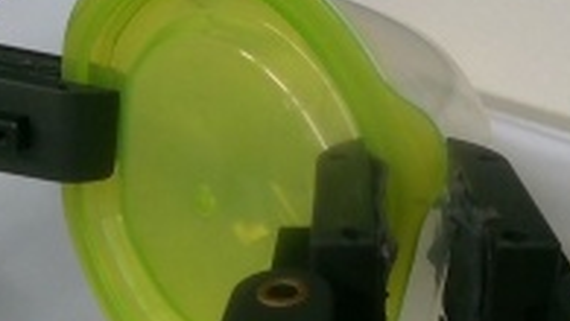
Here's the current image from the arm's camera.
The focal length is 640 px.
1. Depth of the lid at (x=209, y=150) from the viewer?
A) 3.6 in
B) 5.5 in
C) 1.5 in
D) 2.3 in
B
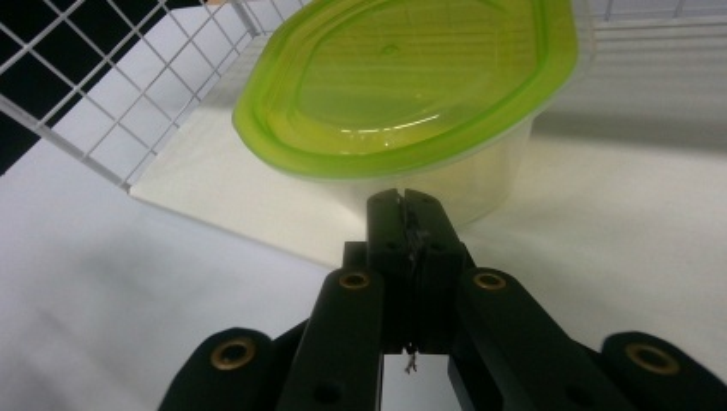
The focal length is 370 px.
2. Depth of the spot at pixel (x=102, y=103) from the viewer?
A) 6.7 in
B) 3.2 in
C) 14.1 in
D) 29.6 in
C
